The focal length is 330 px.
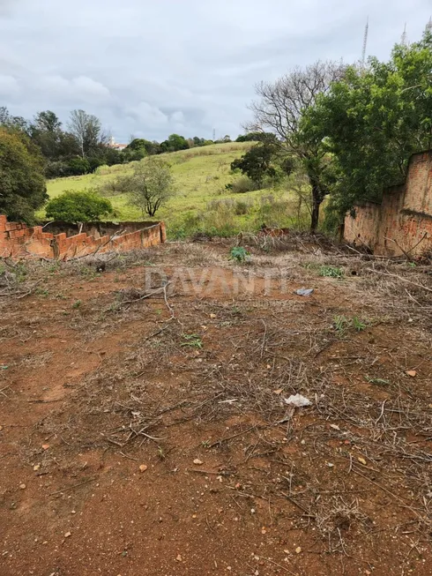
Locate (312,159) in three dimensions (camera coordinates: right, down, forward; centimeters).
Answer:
(347, -463, 1202)

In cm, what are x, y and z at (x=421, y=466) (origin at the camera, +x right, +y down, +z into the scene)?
(118, 102, 191)

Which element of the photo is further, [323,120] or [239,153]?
[239,153]

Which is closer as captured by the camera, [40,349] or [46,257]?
[40,349]

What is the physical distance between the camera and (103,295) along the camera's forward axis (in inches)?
190

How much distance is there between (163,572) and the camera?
57.9 inches

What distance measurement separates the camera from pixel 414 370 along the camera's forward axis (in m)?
2.80

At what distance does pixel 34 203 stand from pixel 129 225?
381 centimetres

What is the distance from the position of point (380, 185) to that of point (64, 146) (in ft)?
143

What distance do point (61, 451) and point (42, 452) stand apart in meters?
0.12

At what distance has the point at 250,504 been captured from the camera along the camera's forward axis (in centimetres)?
174

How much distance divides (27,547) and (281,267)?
5.61 metres

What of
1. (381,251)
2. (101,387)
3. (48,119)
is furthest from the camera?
(48,119)

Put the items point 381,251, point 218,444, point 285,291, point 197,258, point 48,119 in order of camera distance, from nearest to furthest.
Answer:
point 218,444 → point 285,291 → point 197,258 → point 381,251 → point 48,119

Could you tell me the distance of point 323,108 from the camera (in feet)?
26.0

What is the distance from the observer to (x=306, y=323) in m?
3.73

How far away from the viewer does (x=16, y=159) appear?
1157 cm

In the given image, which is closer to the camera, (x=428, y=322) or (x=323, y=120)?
(x=428, y=322)

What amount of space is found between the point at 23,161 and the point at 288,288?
11.3 metres

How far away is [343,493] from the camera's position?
5.80 feet

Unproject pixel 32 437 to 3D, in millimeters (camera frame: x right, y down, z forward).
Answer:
(-1233, 1000, 2240)

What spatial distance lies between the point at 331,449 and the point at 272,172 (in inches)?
836

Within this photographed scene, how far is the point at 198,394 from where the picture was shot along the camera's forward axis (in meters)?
2.58
